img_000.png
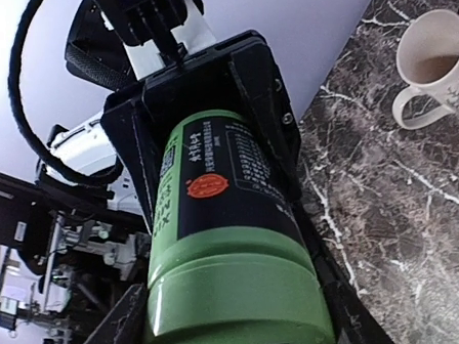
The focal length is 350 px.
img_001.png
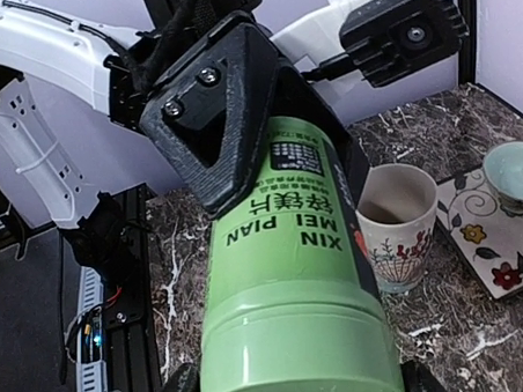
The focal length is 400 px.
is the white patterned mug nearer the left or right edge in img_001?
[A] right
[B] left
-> [A] right
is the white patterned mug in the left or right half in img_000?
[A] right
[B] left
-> [A] right
